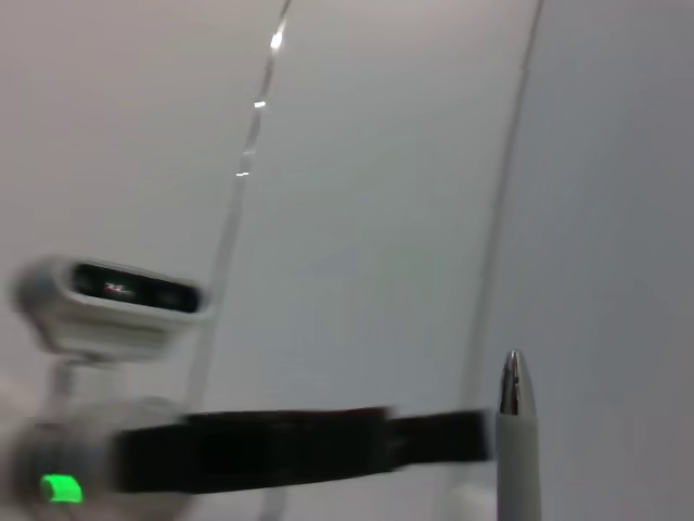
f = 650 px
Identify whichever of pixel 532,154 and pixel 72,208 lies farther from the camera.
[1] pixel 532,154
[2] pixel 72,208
1
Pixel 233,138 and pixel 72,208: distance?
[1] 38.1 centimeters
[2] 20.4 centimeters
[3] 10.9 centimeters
2
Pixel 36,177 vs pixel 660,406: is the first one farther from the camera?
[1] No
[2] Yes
2
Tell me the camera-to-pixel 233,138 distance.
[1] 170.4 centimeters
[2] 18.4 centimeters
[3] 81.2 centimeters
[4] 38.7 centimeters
3
